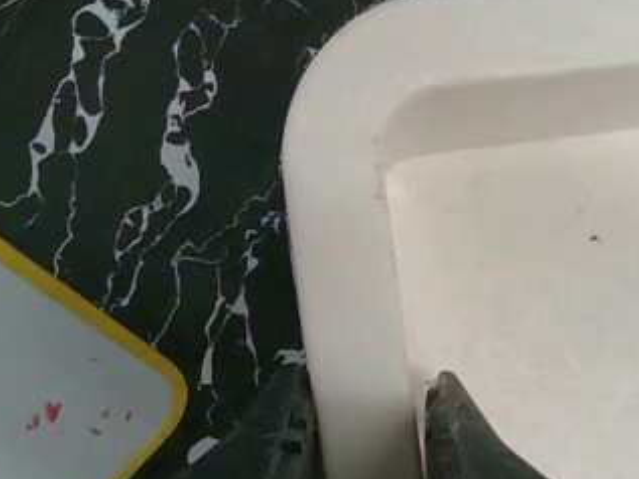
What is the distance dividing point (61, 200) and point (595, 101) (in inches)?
11.98

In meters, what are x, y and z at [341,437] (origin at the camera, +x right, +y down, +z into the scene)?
(0.004, 0.031, 0.134)

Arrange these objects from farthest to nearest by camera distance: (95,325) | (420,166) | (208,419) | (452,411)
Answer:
(208,419) → (95,325) → (420,166) → (452,411)

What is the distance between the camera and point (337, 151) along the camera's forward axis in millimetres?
138

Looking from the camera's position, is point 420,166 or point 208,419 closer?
point 420,166

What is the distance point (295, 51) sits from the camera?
16.42 inches

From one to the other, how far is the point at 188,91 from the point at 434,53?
0.289m

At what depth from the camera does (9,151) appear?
1.344 ft

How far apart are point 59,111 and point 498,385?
309mm

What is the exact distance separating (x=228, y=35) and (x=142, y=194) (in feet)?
0.280

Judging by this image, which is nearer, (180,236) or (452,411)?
(452,411)

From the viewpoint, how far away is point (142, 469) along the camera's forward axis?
0.388 metres

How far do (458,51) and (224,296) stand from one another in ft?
0.900

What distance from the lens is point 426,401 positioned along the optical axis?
5.65 inches

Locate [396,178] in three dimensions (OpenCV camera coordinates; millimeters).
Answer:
(14, -11, 161)

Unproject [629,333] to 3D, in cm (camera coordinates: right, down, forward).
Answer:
(5.8, 1.7, 15.7)

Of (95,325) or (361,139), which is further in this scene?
(95,325)

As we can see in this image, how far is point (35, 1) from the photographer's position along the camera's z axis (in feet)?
1.380

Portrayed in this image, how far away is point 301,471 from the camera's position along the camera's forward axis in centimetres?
11.1

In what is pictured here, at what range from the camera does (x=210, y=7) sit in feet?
1.379

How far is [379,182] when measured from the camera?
0.452ft

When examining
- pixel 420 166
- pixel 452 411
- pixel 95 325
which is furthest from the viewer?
pixel 95 325

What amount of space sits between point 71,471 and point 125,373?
0.151 feet
